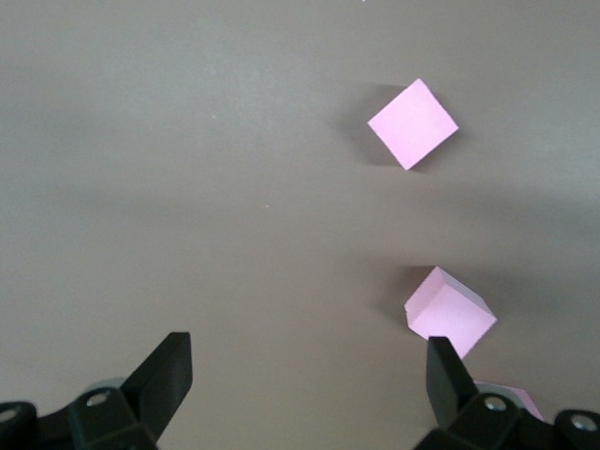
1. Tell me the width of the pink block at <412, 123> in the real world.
6cm.
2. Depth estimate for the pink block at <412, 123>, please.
37cm.
